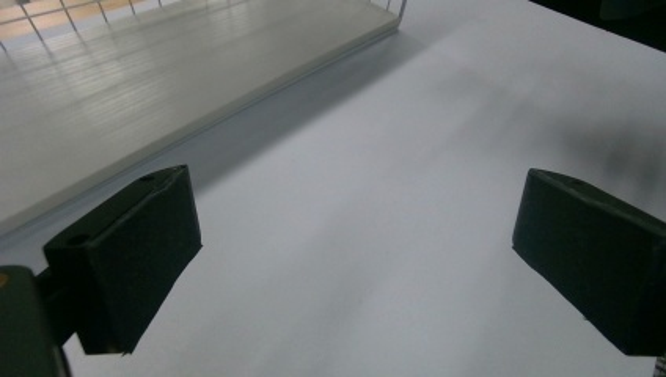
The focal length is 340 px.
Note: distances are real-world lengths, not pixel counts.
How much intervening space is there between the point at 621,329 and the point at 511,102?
301 millimetres

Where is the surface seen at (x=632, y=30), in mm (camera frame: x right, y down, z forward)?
(427, -226, 484)

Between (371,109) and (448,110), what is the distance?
7.1cm

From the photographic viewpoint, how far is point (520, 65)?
0.366m

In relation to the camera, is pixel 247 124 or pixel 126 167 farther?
pixel 247 124

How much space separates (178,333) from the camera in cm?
16.6

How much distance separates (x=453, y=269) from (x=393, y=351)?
0.207 ft

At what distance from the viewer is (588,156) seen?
0.945 ft

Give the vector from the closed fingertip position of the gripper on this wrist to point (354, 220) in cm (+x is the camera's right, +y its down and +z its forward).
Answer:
(0.4, 1.8, 10.7)

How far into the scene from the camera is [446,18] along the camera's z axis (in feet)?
1.350

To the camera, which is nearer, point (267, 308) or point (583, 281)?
point (583, 281)

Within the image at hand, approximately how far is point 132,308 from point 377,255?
15.6cm

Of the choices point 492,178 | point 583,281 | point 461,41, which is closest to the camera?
point 583,281

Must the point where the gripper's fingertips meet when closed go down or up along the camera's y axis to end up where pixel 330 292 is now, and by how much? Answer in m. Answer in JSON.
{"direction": "down", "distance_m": 0.055}

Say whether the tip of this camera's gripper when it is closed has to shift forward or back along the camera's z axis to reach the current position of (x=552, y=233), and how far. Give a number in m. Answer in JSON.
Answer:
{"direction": "back", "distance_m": 0.031}

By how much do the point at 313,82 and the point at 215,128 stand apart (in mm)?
98

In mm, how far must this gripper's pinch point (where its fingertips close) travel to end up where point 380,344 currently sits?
101

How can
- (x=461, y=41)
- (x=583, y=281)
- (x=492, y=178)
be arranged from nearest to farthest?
(x=583, y=281) → (x=492, y=178) → (x=461, y=41)

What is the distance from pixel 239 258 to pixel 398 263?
0.093m

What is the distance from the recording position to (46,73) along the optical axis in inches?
9.81

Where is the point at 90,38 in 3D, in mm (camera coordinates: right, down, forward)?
(-202, -125, 281)

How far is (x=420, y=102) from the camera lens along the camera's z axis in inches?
11.98

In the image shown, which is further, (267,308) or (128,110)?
(128,110)

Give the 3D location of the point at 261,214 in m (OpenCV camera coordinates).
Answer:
(-0.045, 0.016, 0.214)

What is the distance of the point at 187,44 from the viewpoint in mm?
292

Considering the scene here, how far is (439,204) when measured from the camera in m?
0.235

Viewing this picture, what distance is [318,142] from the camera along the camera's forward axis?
0.258 meters
